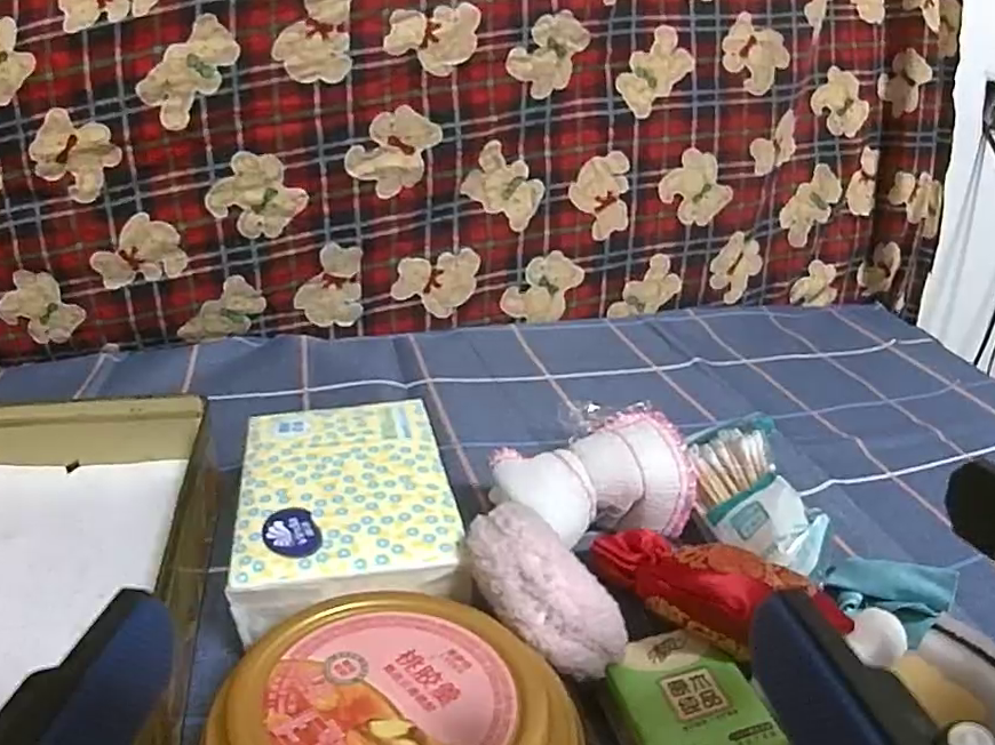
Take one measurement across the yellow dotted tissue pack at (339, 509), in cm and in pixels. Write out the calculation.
True span ≈ 9.2 cm
Edges: (233, 535), (449, 483)
Apparent span = √((449 - 233)² + (535 - 483)²) = 222 px
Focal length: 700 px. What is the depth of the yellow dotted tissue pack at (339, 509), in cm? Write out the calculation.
Depth = focal length · true span / apparent span = 700 · 9.2 / 222 = 29.0 cm
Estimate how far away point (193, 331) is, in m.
0.549
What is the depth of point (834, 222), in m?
0.649
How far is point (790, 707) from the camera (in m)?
0.088
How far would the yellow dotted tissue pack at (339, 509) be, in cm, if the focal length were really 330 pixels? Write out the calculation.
Depth = focal length · true span / apparent span = 330 · 9.2 / 222 = 13.7 cm
